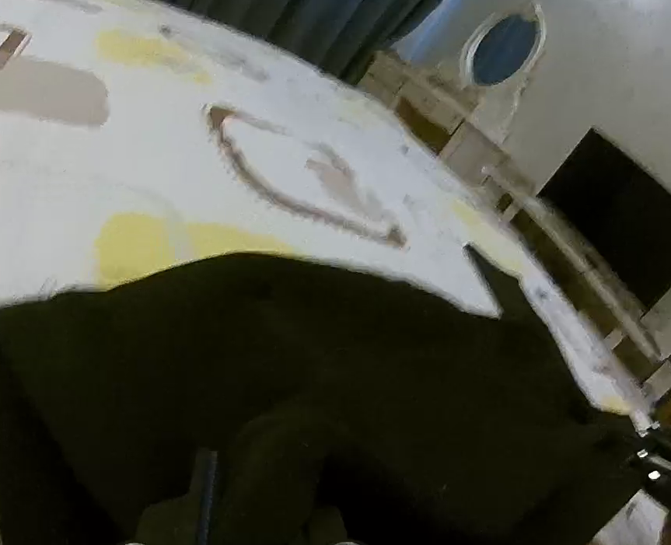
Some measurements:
What's the as-the-crow-flies distance from the black TV near (627, 220) to the spot at (20, 277), in m? Answer in a sentence. Answer: The estimated distance from the spot at (20, 277) to the black TV near (627, 220) is 2.34 meters.
Which of the two, the spot at (297, 7) or the spot at (239, 78), is further from the camera? Answer in a sentence. Answer: Seen from the camera, of the spot at (297, 7) and the spot at (239, 78) the further one is the spot at (297, 7).
The black TV near (627, 220) — depth, in m? Answer in a sentence. Answer: Along the camera's viewing axis, the black TV near (627, 220) is 1.94 meters out.
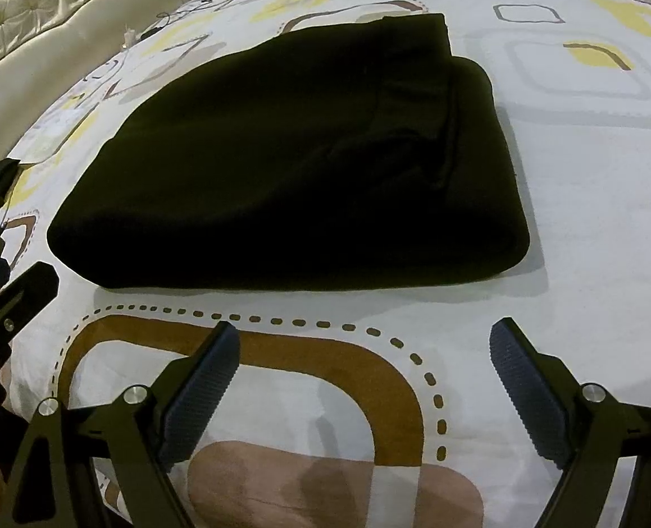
What's the as-the-crow-flies distance from the spot at (277, 322) to the black pants near (299, 170), in m? Answer in a sentence. Answer: The estimated distance from the black pants near (299, 170) to the spot at (277, 322) is 0.08 meters.
Which of the two, the spot at (323, 441) or the spot at (464, 282), is further from the camera? Answer in a sentence. Answer: Seen from the camera, of the spot at (323, 441) and the spot at (464, 282) the further one is the spot at (464, 282).
The spot at (208, 15) — depth, in m? Answer in a sentence. Answer: Along the camera's viewing axis, the spot at (208, 15) is 0.85 meters out.
